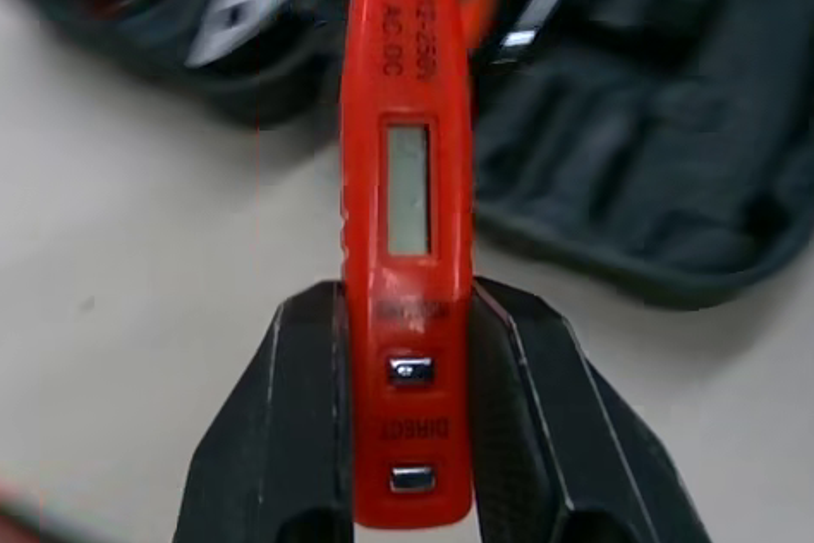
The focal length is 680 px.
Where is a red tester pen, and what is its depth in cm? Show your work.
Pixel: (411, 117)
Endpoints: (344, 219), (471, 219)
Apparent size = 471 - 344 = 127 px
True size ~ 1.7 cm
Distance = focal length * true size / apparent size = 680 * 1.7 / 127 = 9.1 cm
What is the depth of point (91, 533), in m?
0.204
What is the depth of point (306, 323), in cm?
8.0
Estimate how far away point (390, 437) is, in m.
0.086
